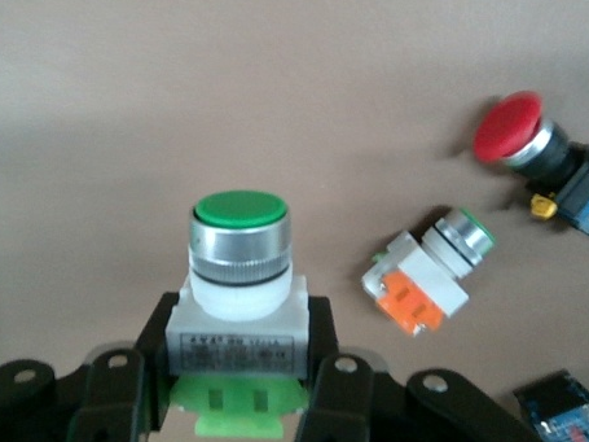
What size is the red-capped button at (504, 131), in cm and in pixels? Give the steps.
Actual span: about 3.8 cm
Opposite edges: (477, 158), (539, 97)
Span in pixels = sqrt((539 - 477)^2 + (158 - 97)^2) = 87 px
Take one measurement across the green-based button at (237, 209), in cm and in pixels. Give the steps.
Actual span: about 2.4 cm
Opposite edges: (194, 209), (286, 209)
Span in pixels = 286 - 194 = 92 px
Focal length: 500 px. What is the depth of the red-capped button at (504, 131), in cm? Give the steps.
Depth = focal length * actual span / span in pixels = 500 * 3.8 / 87 = 21.8 cm
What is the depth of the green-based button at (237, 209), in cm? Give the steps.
Depth = focal length * actual span / span in pixels = 500 * 2.4 / 92 = 13.0 cm
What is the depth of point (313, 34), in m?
0.252
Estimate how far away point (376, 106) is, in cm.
25.6
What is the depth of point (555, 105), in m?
0.253
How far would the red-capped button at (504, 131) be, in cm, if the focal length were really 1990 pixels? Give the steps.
Depth = focal length * actual span / span in pixels = 1990 * 3.8 / 87 = 86.9 cm
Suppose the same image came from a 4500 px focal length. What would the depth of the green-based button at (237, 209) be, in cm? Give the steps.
Depth = focal length * actual span / span in pixels = 4500 * 2.4 / 92 = 117.4 cm
